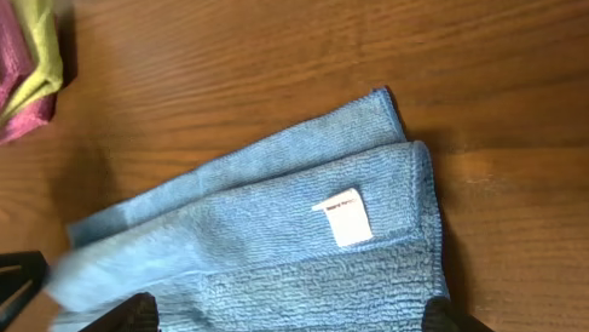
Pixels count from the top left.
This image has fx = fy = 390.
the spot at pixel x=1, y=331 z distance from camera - 11 inches
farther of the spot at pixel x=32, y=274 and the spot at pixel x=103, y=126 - the spot at pixel x=103, y=126
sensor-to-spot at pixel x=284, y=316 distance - 8 inches
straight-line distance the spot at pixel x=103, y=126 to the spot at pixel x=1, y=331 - 7 inches
